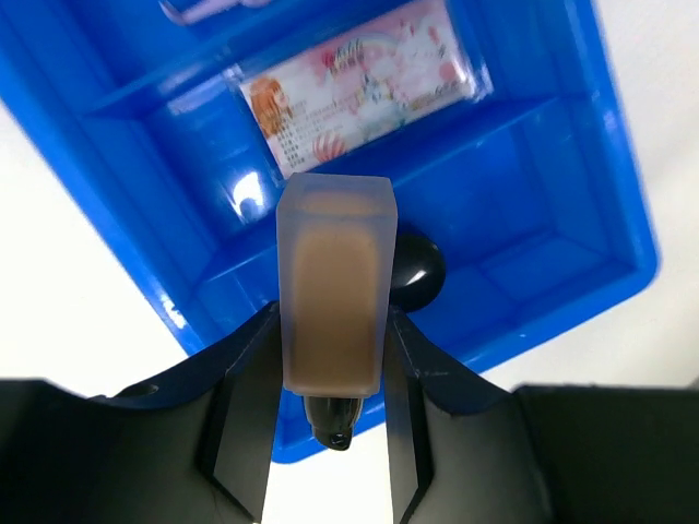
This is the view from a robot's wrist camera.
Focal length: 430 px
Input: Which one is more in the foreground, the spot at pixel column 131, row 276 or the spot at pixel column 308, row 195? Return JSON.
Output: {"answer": "spot at pixel column 308, row 195"}
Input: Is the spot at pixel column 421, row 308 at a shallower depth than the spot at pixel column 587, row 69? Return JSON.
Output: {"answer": false}
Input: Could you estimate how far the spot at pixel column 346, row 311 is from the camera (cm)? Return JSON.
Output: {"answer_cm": 12.4}
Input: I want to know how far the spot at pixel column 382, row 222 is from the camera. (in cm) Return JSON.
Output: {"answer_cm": 11.3}
